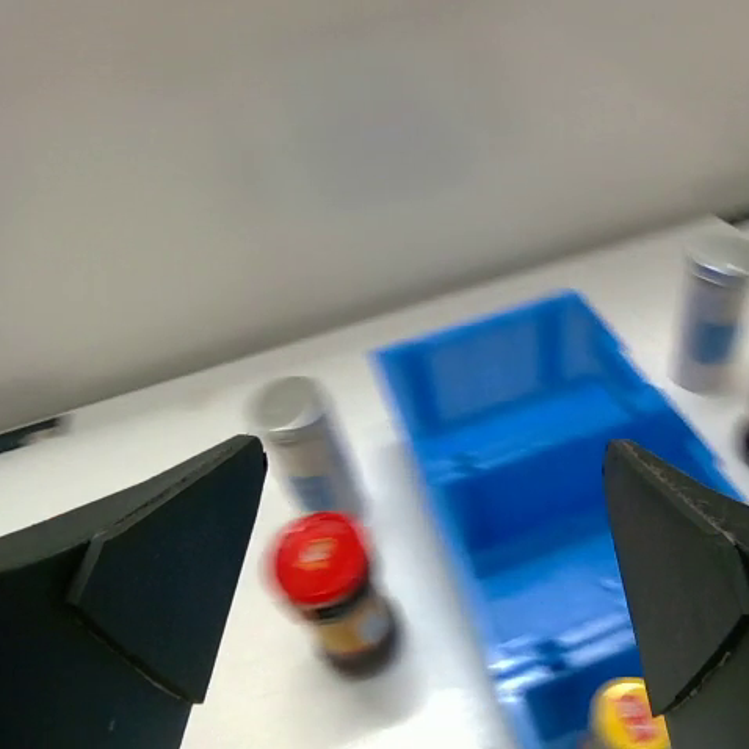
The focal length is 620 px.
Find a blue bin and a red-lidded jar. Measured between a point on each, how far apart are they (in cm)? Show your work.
Blue bin: pixel (514, 398), depth ≈ 64.3 cm
Red-lidded jar: pixel (323, 560), depth ≈ 39.0 cm
Offset in the image plane ≈ 17.5 cm
Depth offset = 64.3 − 39.0 = 25.3 cm
Distance = √(offset in the image plane² + depth offset²) = √(17.5² + 25.3²) = 30.8 cm
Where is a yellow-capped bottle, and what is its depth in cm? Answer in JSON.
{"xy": [622, 721], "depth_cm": 25.4}
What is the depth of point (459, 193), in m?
0.714
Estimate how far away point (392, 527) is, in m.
0.558
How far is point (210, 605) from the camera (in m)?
0.120
